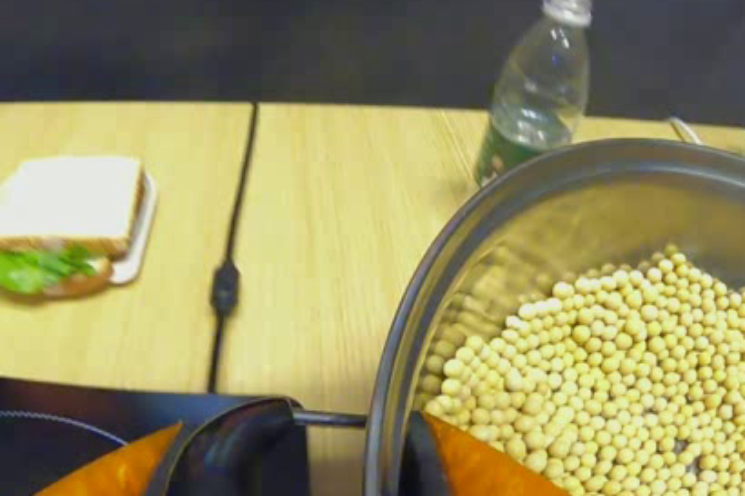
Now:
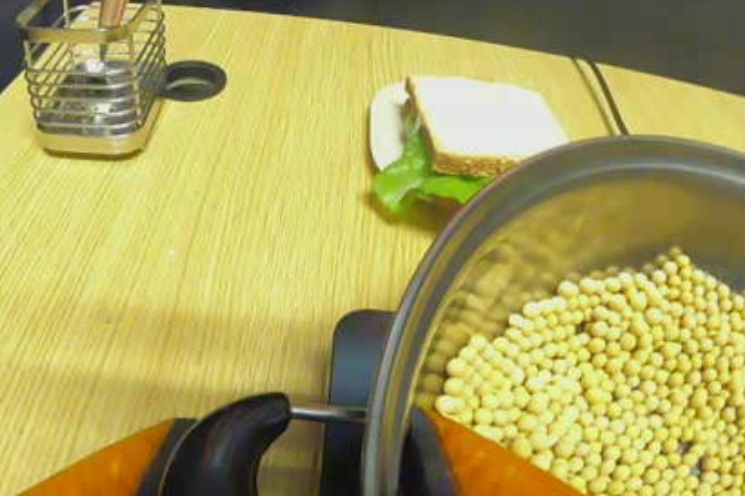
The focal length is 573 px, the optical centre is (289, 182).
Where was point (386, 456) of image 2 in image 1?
on the gripper
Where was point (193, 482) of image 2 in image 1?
on the gripper
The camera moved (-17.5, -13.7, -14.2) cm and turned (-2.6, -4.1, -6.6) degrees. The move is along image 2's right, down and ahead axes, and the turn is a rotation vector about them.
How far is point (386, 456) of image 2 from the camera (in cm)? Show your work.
Match in image 1: it moves with the camera, so can't triangulate
Estimated depth ~ 10.6 cm
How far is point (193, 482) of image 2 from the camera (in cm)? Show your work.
Match in image 1: it moves with the camera, so can't triangulate
Estimated depth ~ 10.5 cm
